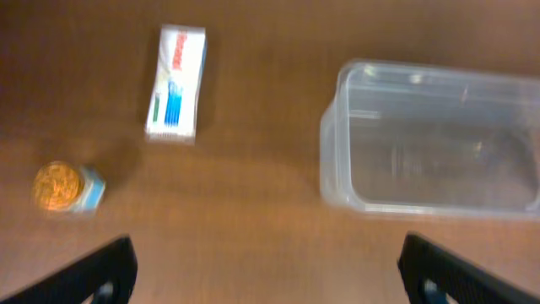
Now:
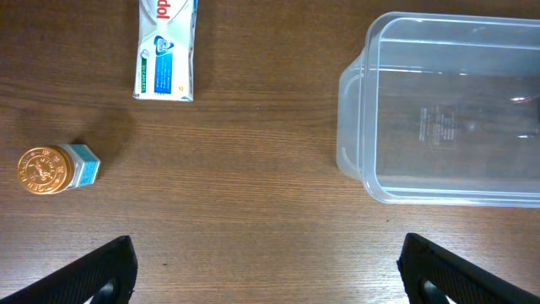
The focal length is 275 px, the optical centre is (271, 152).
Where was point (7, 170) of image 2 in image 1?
[15, 193]
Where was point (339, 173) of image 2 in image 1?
[323, 203]
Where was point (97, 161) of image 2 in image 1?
[104, 186]
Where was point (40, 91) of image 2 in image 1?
[60, 124]
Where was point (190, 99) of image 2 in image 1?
[193, 135]
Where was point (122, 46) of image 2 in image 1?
[138, 91]
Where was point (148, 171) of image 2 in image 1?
[149, 197]
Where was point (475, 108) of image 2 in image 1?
[436, 148]
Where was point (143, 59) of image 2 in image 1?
[157, 100]
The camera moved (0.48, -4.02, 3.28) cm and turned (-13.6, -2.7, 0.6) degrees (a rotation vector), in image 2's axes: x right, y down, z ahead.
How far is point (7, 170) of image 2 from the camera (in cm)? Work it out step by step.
Same point in image 1: (15, 193)
Lens distortion: small
Corrected for the turn = (15, 193) rotated by (13.6, 2.7, -0.6) degrees = (40, 130)
Disparity in y = 130 - 170 = -40 px
Pixels from centre = 130 - 152 = -22 px
Depth = (focal length * move down - pixels from centre * move ahead) / disparity = (275 * (-4.02) - (-22) * 3.28) / (-40) = (-1105.5 - (-72.16)) / (-40) = -1033.34 / (-40) = 25.8 cm
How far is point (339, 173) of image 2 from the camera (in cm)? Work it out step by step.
Same point in image 1: (323, 203)
Lens distortion: small
Corrected for the turn = (323, 203) rotated by (13.6, 2.7, -0.6) degrees = (336, 137)
Disparity in y = 137 - 173 = -36 px
Pixels from centre = 137 - 152 = -15 px
Depth = (focal length * move down - pixels from centre * move ahead) / disparity = (275 * (-4.02) - (-15) * 3.28) / (-36) = (-1105.5 - (-49.2)) / (-36) = -1056.3 / (-36) = 29.3 cm
